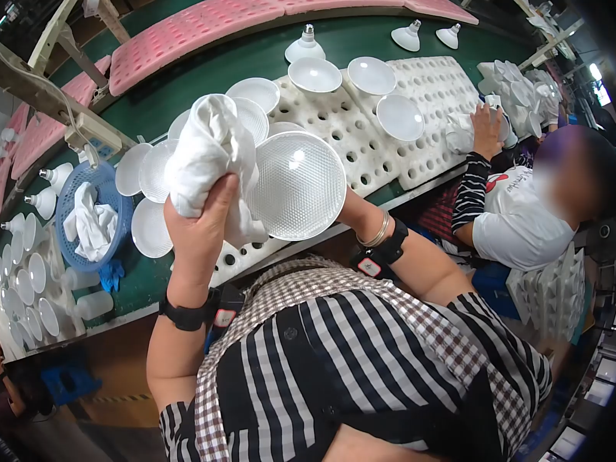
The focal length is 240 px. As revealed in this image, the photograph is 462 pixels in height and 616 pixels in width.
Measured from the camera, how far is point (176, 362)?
22.8cm

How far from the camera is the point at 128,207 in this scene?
1.438ft

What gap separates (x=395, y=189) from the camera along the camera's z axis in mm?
565

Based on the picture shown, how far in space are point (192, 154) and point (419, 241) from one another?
0.319m

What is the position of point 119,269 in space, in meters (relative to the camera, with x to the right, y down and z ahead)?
(-0.476, 0.100, 0.455)

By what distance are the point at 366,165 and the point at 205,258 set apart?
431 mm

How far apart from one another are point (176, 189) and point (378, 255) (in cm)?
29.9

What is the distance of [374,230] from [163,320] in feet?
1.006

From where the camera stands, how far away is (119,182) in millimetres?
364

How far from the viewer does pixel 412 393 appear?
13.0 centimetres

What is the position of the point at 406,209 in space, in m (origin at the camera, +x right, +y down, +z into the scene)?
(0.369, -0.078, 0.831)

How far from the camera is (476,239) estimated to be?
473 mm

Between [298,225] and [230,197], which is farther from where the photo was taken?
[298,225]

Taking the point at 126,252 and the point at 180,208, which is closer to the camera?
the point at 180,208

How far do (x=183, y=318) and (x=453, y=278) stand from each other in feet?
1.200

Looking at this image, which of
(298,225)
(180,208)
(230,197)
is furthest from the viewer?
(298,225)

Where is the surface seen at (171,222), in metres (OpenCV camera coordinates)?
(-0.126, -0.008, 0.192)

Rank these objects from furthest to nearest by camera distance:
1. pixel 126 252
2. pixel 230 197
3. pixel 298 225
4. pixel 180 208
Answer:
pixel 126 252
pixel 298 225
pixel 230 197
pixel 180 208

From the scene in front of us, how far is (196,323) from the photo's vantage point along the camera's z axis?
249 mm

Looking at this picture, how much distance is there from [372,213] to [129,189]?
1.488ft

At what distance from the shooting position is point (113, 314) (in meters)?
0.448

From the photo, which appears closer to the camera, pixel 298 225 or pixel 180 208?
pixel 180 208

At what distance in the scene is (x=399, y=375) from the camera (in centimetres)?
14.7
